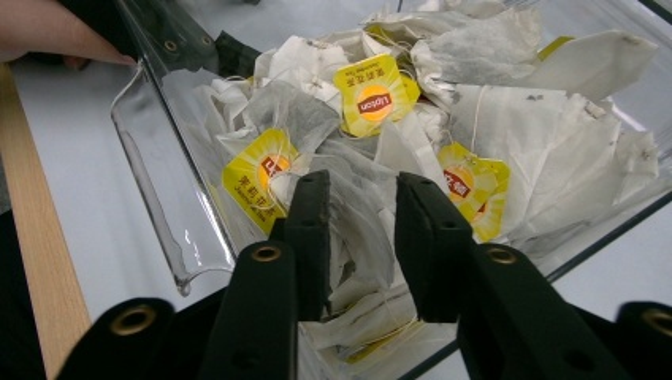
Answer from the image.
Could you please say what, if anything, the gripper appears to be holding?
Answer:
The gripper doesn't appear to be holding anything, as its jaws are open above the pile.
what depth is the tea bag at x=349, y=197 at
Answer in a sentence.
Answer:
The depth of the tea bag at x=349, y=197 is 10.8 cm.
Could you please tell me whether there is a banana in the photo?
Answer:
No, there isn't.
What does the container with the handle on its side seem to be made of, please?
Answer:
Clear plastic
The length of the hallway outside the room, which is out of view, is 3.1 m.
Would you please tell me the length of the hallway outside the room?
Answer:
3.1 m
